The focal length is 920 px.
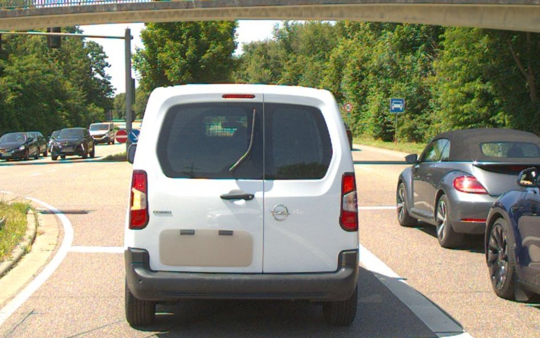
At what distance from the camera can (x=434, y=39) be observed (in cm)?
5777

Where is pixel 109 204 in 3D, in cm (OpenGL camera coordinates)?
(-315, -66, -1794)

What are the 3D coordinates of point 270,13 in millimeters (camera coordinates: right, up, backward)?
(28, 6028, -37314)

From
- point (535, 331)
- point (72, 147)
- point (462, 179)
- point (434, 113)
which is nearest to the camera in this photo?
point (535, 331)

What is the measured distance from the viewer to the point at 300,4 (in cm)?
3607

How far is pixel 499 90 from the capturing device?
42.6 m

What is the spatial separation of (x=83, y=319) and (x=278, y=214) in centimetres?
189

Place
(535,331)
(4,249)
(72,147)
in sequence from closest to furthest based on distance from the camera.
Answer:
1. (535,331)
2. (4,249)
3. (72,147)

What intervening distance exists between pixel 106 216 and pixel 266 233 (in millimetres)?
9407

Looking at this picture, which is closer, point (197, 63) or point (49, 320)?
point (49, 320)

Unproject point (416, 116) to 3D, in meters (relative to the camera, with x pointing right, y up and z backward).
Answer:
(9.03, 3.09, -56.73)

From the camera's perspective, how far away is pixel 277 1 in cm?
3626

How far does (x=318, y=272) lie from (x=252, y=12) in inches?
1246

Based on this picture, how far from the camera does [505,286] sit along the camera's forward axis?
846 cm

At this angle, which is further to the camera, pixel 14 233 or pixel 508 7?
pixel 508 7

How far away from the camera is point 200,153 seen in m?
7.12

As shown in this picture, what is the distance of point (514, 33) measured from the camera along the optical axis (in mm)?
41241

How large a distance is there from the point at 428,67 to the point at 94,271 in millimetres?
49517

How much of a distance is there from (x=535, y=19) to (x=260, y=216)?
3059 cm

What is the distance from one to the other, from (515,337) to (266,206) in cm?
207

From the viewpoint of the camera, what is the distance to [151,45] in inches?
1902

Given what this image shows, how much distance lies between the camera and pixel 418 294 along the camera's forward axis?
8.47 m

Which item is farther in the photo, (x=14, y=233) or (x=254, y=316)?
(x=14, y=233)
